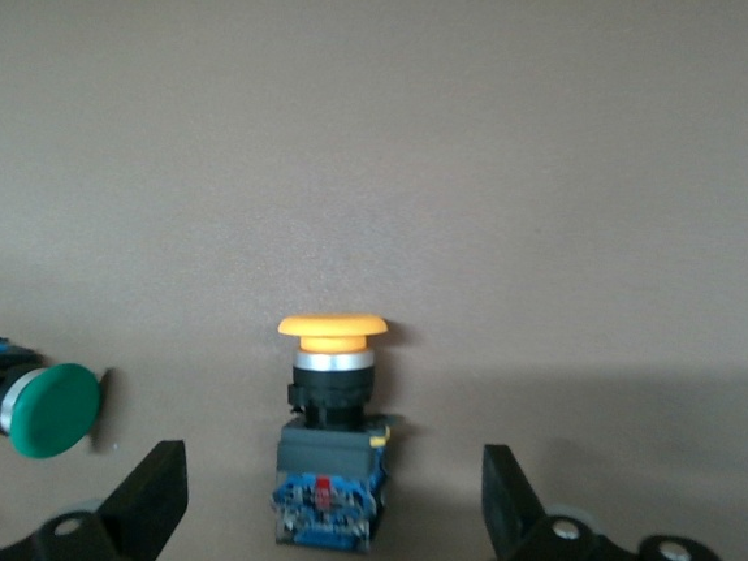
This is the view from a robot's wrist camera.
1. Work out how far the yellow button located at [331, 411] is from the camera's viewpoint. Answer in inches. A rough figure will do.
7 inches
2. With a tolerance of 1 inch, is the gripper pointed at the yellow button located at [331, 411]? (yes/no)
yes
